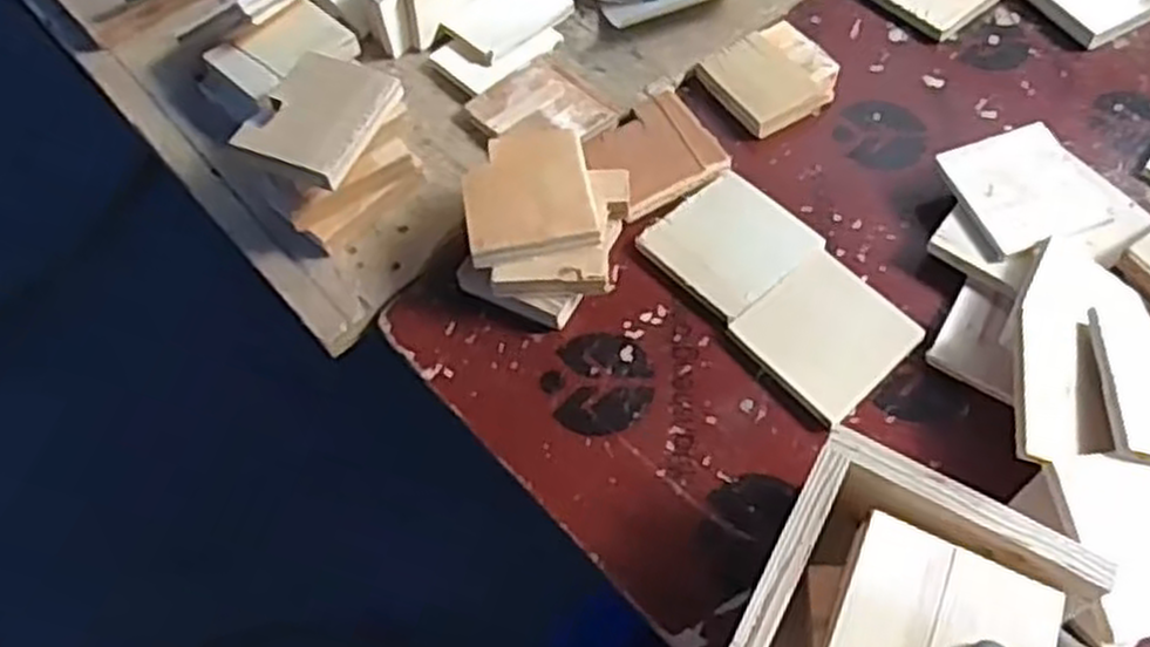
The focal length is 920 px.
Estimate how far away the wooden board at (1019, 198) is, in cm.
63.0
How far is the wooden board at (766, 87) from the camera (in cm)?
72.3
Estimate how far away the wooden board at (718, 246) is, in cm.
63.3
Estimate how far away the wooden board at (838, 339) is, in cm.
59.1
